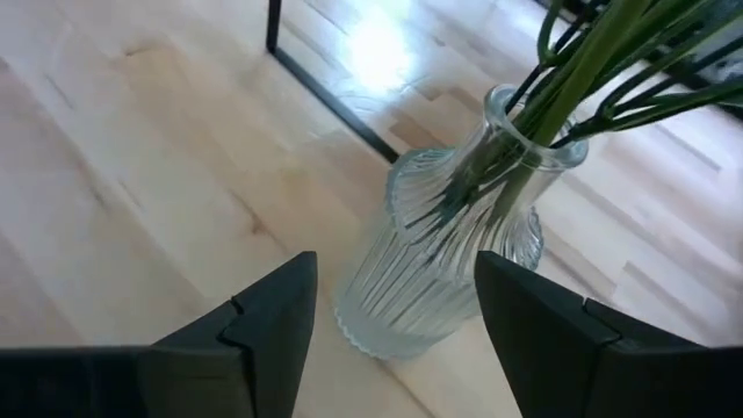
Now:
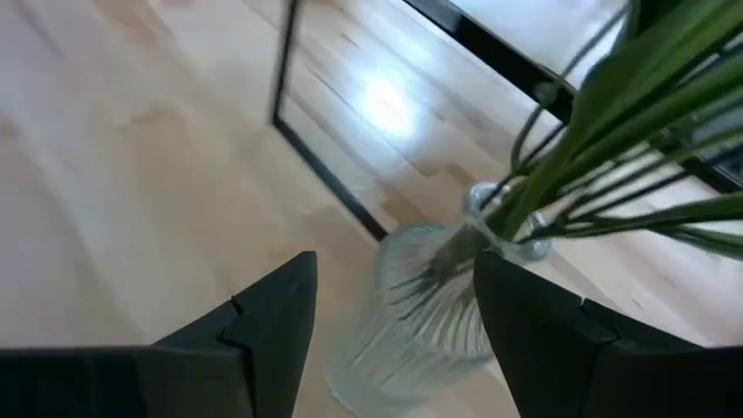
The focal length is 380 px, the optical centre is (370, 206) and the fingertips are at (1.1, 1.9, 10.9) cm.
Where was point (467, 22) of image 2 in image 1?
out of view
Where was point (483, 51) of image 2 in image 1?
out of view
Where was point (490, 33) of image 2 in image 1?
out of view
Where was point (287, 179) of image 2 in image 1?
[290, 106]
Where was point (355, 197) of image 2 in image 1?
[362, 121]
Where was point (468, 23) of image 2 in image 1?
out of view
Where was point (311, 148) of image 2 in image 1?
[311, 74]
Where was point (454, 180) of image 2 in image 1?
[459, 103]
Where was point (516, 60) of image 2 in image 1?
out of view
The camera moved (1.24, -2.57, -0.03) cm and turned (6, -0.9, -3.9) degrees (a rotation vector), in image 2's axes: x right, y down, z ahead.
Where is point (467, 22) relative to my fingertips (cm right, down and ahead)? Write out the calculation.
Same point in image 1: out of view, so can't triangulate
Estimated depth ≈ 16.1 cm
Right of the camera = (x - centre x) * depth / focal length = (467 - 370) * 16.1 / 380 = 4.1 cm
Down from the camera = (y - centre y) * depth / focal length = (22 - 206) * 16.1 / 380 = -7.8 cm
From the fingertips = (right, down, depth) - fingertips = (4.1, -7.8, 16.1) - (1.1, 1.9, 10.9) = (3.0, -9.7, 5.2) cm
Would the fingertips close on that exact spot? no
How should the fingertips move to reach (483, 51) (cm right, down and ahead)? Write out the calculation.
Same point in image 1: out of view, so can't triangulate
Estimated depth ≈ 16.1 cm
Right of the camera = (x - centre x) * depth / focal length = (483 - 370) * 16.1 / 380 = 4.8 cm
Down from the camera = (y - centre y) * depth / focal length = (51 - 206) * 16.1 / 380 = -6.6 cm
From the fingertips = (right, down, depth) - fingertips = (4.8, -6.6, 16.1) - (1.1, 1.9, 10.9) = (3.7, -8.5, 5.2) cm
Would the fingertips close on that exact spot? no
